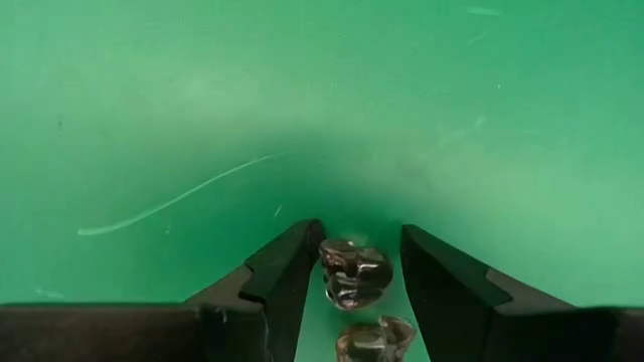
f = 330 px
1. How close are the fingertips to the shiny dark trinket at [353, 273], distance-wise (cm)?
1.8cm
